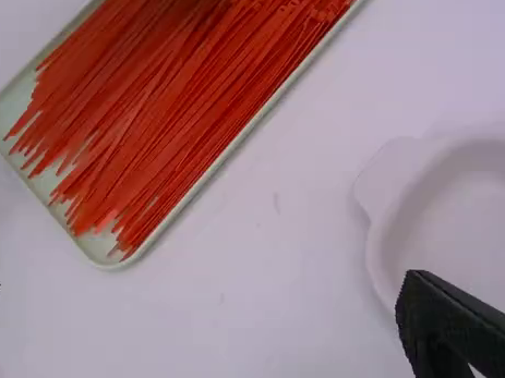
How far must I translate sideways so my jaws align with the tray at x=8, y=106 (centimetres)? Answer in a sentence.
Answer:
Measured left/right from the fingertips, the tray at x=8, y=106 sits 20.4 cm left.
What advance is still needed to bring the fingertips level with the white dish at x=451, y=202 (centimetres)? Answer in a sentence.
Answer:
Looking down the gripper's axis, the fingertips are behind the white dish at x=451, y=202 by 16.9 cm.
For alignment with the white dish at x=451, y=202, would you move the gripper left or right? Answer in a sentence.
Answer:
Relative to my fingers, the white dish at x=451, y=202 is on my right.
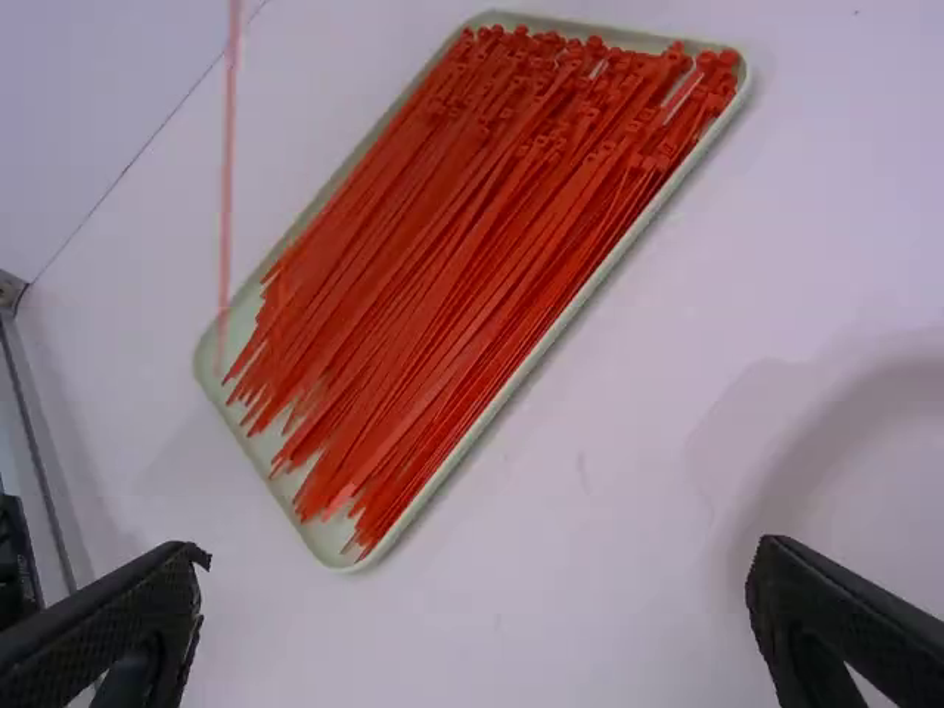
How far must I translate sideways so my jaws align with the tray at x=326, y=537 (centimetres)? Answer in a sentence.
Answer:
Measured left/right from the fingertips, the tray at x=326, y=537 sits 8.5 cm left.
What advance is still needed to bring the fingertips level with the tray at x=326, y=537 (centimetres)? Answer in a sentence.
Answer:
Looking down the gripper's axis, the fingertips are behind the tray at x=326, y=537 by 18.1 cm.
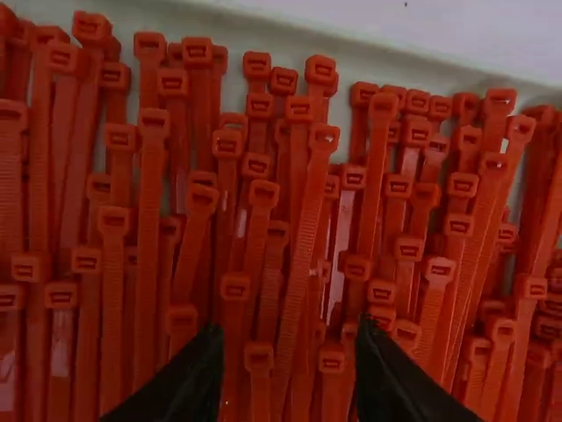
How far must I translate sideways so my jaws align with the strap at x=153, y=125 (centimetres)? Answer in a sentence.
Answer:
Measured left/right from the fingertips, the strap at x=153, y=125 sits 4.2 cm left.
What advance is still needed to bring the fingertips level with the strap at x=153, y=125 (centimetres)? Answer in a sentence.
Answer:
Looking down the gripper's axis, the fingertips are behind the strap at x=153, y=125 by 3.5 cm.
